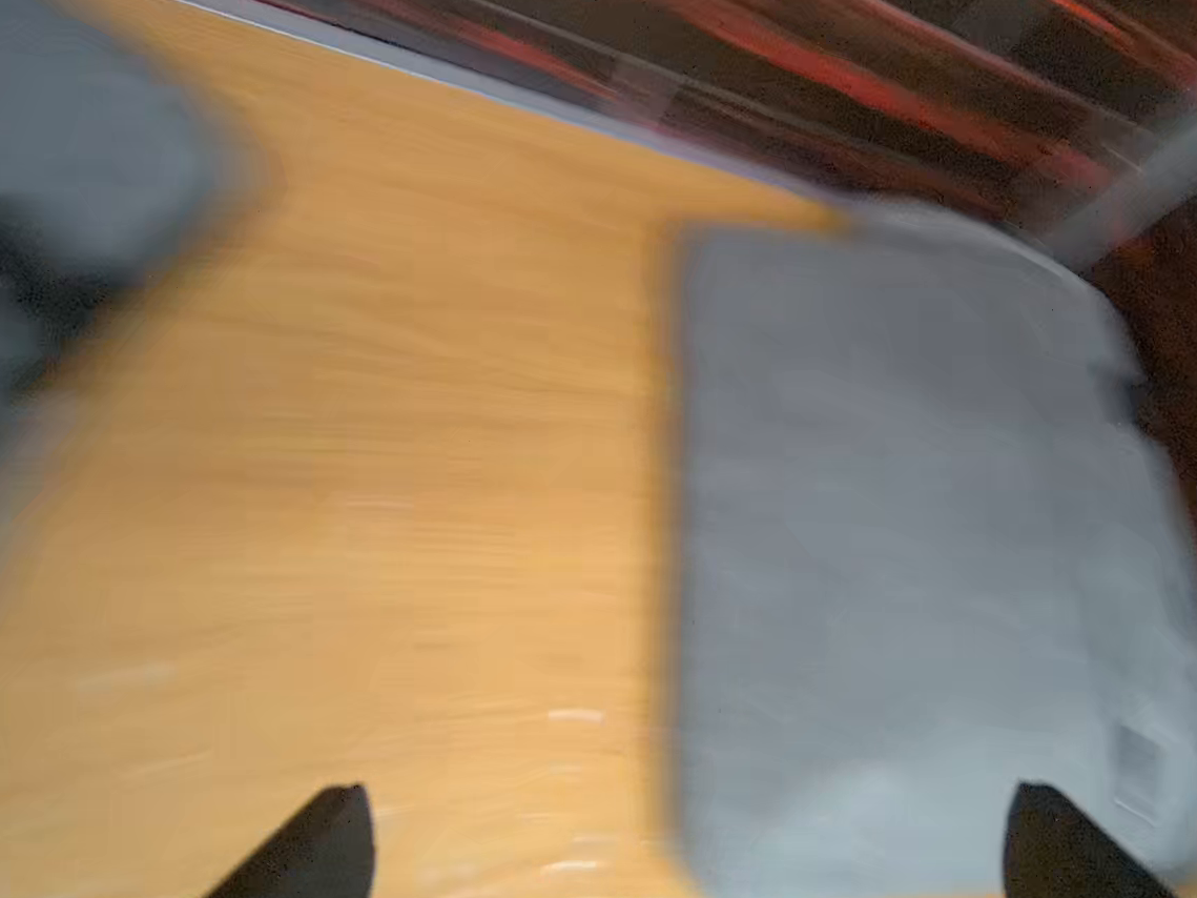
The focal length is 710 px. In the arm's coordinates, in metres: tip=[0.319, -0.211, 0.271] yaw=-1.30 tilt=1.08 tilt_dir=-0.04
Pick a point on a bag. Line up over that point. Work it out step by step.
Bag: pixel (929, 549)
Where the gripper would land: (347, 836)
Offset right in the picture: about 0.299 m
Offset up in the picture: about 0.144 m
Picture right, in the arm's axes = (cos(yaw), sin(yaw)) = (cos(-1.30), sin(-1.30)) = (0.267, -0.964)
Picture up, in the arm's axes = (-sin(yaw), cos(yaw)) = (0.964, 0.267)
Move = offset right * picture right + offset up * picture up = 0.299 * (0.267, -0.964) + 0.144 * (0.964, 0.267) = (0.219, -0.250) m
New position = tip + move = (0.319, -0.211) + (0.219, -0.250) = (0.538, -0.461) m
Distance to move = sqrt(0.219^2 + (-0.250)^2) = 0.332 m
Lined up already (within 0.02 m)? 0.332 >= 0.02, so no
